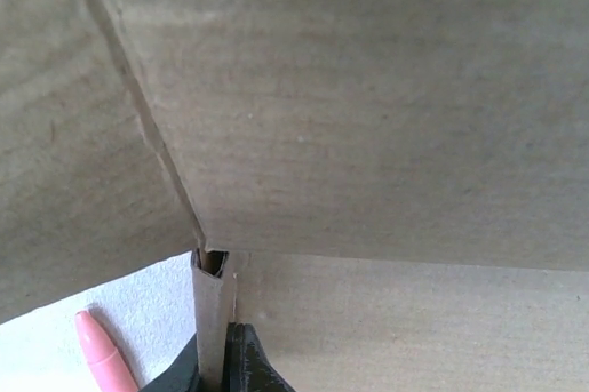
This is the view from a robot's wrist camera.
Horizontally in the frame, is the hand to the right or left of the box located at (439,138)? left
Image-frame direction for moving the pen located at (105,364) into line with the gripper: left or right? right
The box located at (439,138) doesn't move. Which direction in the frame, up or down, does the pen located at (105,364) have to travel to reach it? up
Looking at the box located at (439,138), would the pen located at (105,364) have to come closer to the camera or go farther from it to end up there? closer
